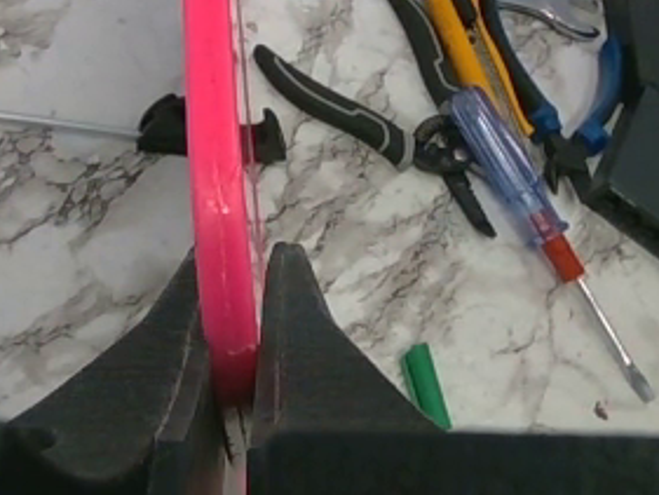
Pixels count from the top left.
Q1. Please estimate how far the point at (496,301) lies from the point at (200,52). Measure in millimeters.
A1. 401 millimetres

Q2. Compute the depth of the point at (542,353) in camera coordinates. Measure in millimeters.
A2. 486 millimetres

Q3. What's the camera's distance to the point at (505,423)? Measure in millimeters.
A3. 458 millimetres

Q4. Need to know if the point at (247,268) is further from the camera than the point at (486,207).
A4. No

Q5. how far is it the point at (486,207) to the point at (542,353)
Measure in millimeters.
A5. 85 millimetres

